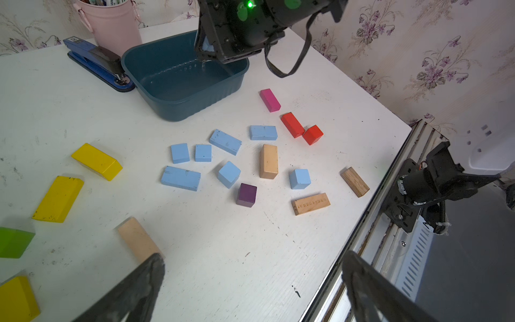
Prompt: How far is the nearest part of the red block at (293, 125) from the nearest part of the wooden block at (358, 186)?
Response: ~124 millimeters

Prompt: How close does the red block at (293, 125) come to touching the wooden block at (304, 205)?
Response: ~134 millimeters

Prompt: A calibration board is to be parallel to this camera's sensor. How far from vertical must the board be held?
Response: ~58 degrees

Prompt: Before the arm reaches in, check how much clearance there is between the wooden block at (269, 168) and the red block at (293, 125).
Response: ~81 millimeters

